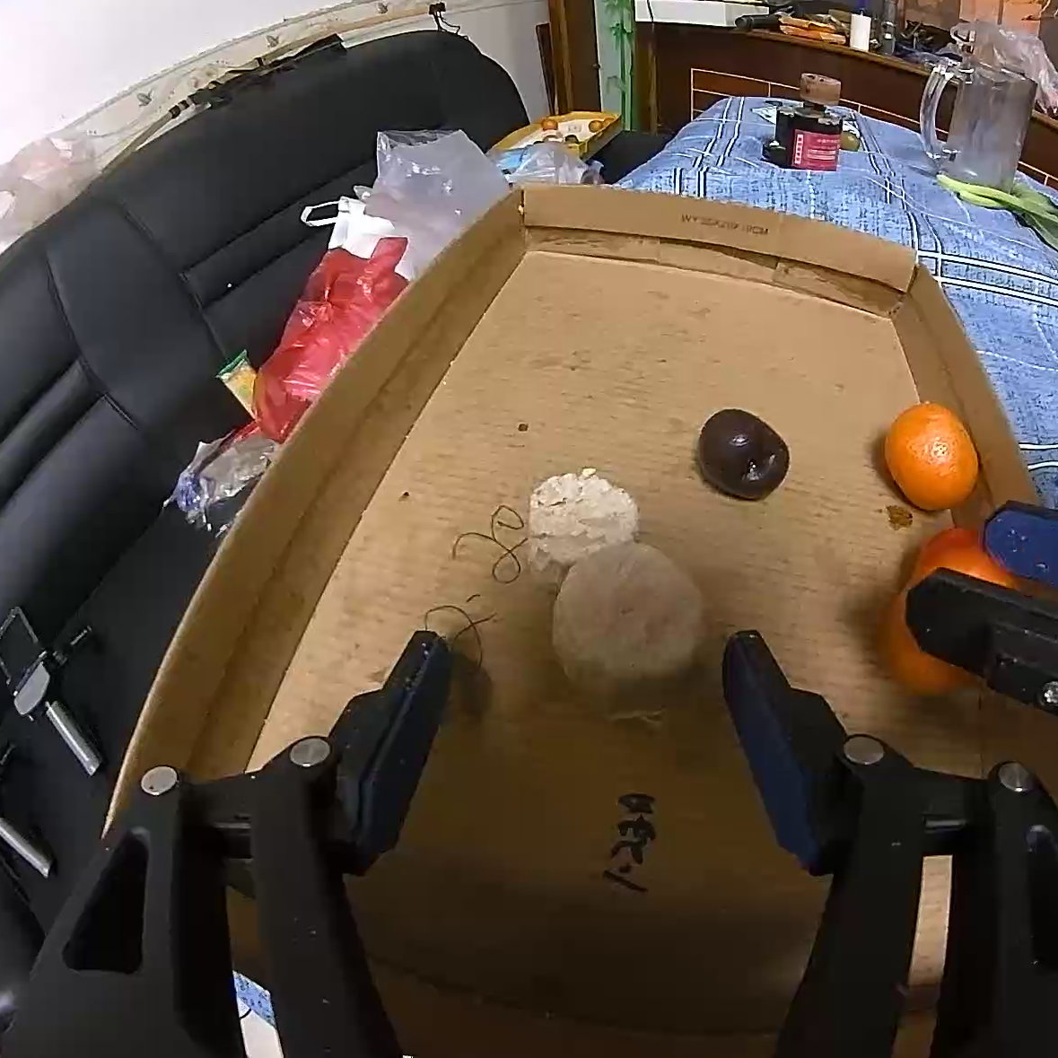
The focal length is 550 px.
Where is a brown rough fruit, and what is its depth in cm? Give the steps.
Pixel: (626, 624)
Opposite edges: (552, 631), (701, 597)
Apparent size = sqrt((701 - 552)^2 + (631 - 597)^2) = 153 px
Actual size ≈ 3.0 cm
Depth = focal length * actual size / apparent size = 550 * 3.0 / 153 = 10.8 cm
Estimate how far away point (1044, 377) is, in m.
0.21
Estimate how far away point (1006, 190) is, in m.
0.36
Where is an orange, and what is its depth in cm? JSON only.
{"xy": [923, 674], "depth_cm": 11.0}
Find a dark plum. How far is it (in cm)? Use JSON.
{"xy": [743, 453], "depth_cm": 14.9}
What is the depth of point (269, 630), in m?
0.12
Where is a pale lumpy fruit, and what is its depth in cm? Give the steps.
Pixel: (581, 516)
Opposite edges: (523, 546), (625, 490)
Apparent size = sqrt((625 - 523)^2 + (546 - 490)^2) = 116 px
Actual size ≈ 2.9 cm
Depth = focal length * actual size / apparent size = 550 * 2.9 / 116 = 13.8 cm
